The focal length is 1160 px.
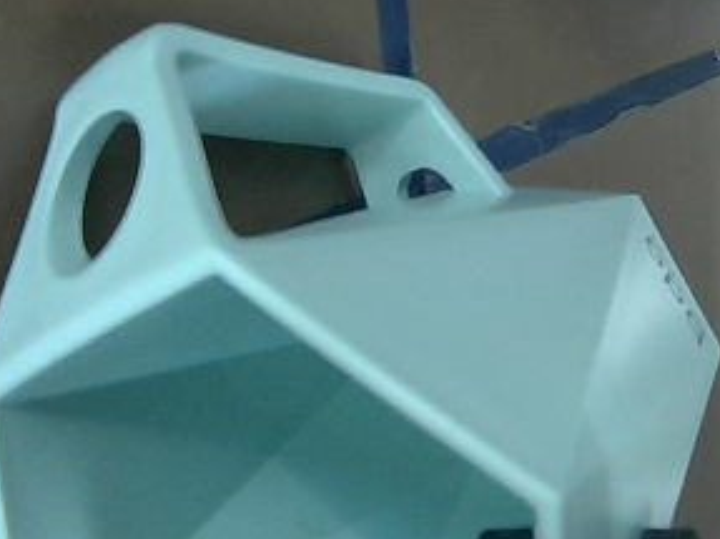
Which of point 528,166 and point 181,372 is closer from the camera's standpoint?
point 181,372

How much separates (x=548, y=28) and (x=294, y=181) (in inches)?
3.81

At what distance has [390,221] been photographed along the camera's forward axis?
0.16 m

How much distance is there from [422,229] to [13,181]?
0.05m

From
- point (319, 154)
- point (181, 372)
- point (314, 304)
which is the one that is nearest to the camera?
point (314, 304)

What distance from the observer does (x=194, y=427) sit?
0.604 ft

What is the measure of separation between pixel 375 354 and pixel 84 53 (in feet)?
0.22

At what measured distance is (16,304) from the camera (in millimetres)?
151

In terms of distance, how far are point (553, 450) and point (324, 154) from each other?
92mm

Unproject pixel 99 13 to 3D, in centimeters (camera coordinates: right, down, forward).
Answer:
(-3.6, -3.6, 16.7)

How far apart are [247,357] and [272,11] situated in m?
0.06

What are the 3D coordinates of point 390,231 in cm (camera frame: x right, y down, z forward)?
(0.4, -0.5, 14.5)

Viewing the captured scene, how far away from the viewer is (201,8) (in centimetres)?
18.2

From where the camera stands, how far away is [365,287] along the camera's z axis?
13.3cm

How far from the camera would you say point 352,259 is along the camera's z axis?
0.448ft

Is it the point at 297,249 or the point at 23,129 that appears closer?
the point at 297,249

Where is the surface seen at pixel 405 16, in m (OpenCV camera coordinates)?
(0.009, -0.049, 0.225)

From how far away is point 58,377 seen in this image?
15.5 centimetres

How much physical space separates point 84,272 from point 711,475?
30.6cm

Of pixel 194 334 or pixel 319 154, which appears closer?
pixel 194 334

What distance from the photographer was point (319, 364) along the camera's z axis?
0.21 metres

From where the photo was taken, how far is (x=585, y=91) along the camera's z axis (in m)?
0.29

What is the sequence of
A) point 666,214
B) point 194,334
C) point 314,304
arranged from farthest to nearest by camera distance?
1. point 666,214
2. point 194,334
3. point 314,304
